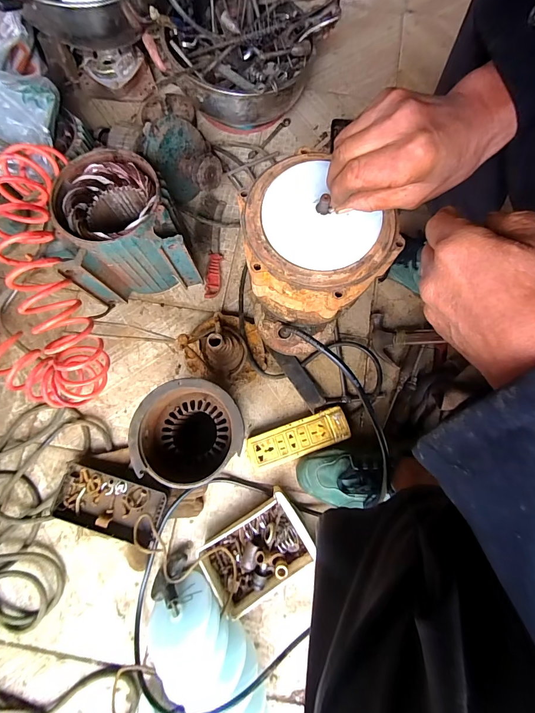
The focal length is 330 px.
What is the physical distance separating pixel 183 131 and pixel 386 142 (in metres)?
0.523

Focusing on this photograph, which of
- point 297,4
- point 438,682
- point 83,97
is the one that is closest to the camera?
point 438,682

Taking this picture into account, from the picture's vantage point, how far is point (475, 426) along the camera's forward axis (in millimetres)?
163

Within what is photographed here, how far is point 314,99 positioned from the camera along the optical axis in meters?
0.760

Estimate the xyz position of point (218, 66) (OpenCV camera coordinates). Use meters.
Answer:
(-0.101, -0.613, 0.648)

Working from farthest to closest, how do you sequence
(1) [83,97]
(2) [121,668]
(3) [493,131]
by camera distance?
(1) [83,97]
(2) [121,668]
(3) [493,131]

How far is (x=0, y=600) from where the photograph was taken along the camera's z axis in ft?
1.952

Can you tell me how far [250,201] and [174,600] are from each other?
0.595 meters

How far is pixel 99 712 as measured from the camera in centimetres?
57.4

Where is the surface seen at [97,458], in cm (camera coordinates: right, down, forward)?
(-29.8, 17.1, 61.1)

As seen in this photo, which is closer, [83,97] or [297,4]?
[297,4]

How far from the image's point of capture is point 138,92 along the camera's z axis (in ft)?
2.425

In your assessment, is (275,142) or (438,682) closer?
(438,682)

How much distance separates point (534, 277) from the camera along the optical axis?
0.526 feet

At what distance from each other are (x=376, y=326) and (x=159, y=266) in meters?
0.423

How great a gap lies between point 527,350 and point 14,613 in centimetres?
80.7

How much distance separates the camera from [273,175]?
0.315m

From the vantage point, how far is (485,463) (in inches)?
6.27

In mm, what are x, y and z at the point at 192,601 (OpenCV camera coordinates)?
(-113, 368, 544)

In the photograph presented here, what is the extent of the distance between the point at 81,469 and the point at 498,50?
0.750 metres

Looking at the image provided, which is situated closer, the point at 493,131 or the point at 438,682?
the point at 438,682

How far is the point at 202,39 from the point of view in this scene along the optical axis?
2.189 ft

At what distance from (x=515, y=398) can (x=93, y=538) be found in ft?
2.234
